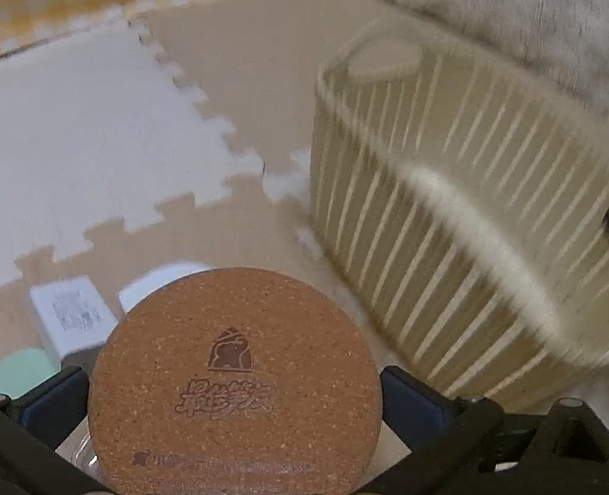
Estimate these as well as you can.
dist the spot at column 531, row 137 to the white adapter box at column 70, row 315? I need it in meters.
0.272 m
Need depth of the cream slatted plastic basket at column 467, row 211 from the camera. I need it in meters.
0.302 m
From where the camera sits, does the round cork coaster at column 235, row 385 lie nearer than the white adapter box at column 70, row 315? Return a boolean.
true
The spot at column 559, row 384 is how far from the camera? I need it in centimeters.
14.8 cm
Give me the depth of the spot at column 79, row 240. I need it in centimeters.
24.7 cm
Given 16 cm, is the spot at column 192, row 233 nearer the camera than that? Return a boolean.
false
